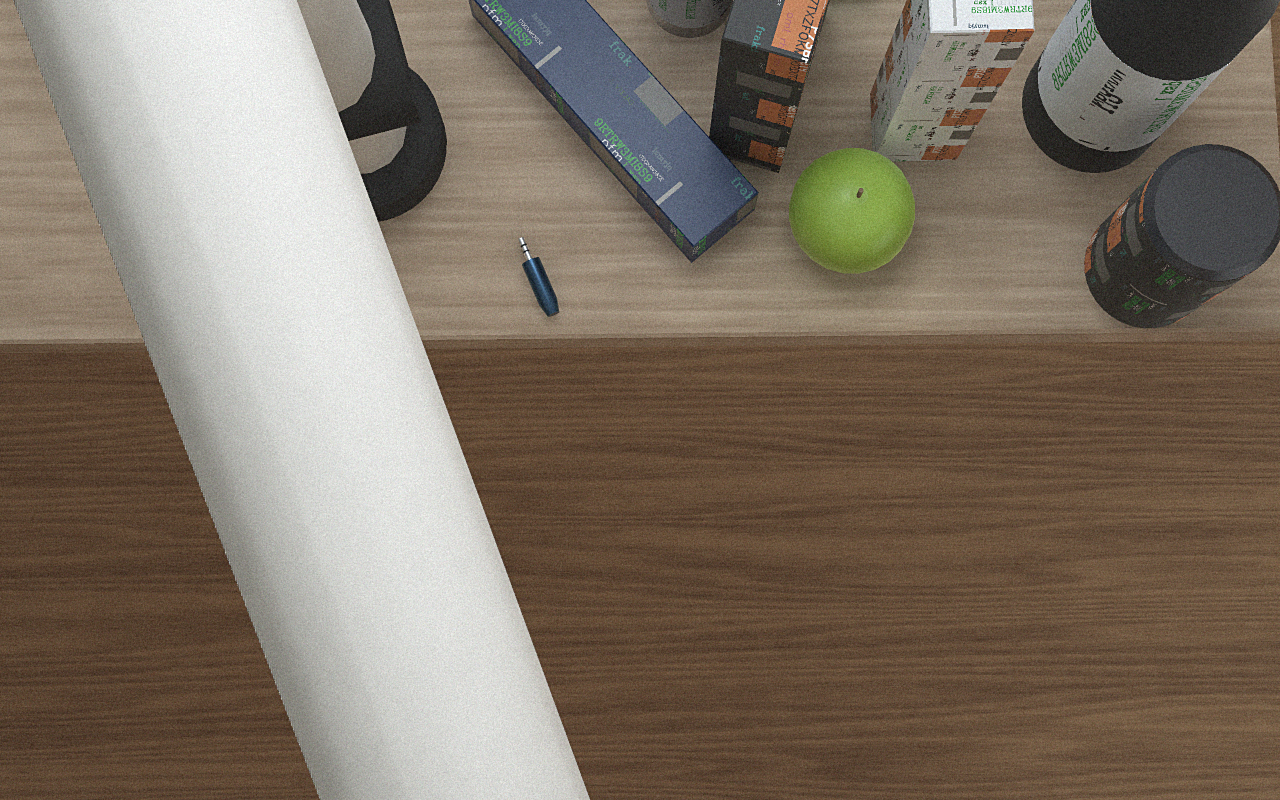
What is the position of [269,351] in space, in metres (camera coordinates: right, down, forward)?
(-0.067, -0.009, 0.326)

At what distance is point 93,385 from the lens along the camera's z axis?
185.4 cm

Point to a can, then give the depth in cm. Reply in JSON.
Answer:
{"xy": [1184, 236], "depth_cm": 83.5}

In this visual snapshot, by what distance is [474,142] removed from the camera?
96.9 cm

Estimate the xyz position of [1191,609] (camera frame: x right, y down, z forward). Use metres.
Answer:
(0.558, 0.212, 1.819)

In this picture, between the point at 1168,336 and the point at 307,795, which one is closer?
the point at 1168,336

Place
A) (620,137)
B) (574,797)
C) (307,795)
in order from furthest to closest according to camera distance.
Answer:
(307,795), (620,137), (574,797)

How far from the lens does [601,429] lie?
1.847 meters

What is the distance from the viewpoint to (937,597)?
5.973 feet

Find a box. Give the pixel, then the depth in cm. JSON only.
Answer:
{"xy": [944, 74], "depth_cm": 82.8}

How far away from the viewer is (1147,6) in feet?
2.539

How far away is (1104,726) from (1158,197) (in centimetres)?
107.4

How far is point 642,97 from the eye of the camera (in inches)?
36.81

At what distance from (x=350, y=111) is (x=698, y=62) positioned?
22.7cm

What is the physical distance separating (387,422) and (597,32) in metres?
0.638

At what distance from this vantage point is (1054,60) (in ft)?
2.939

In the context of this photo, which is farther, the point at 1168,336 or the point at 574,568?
the point at 574,568

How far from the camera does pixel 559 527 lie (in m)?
1.832

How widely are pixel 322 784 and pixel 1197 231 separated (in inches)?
23.83
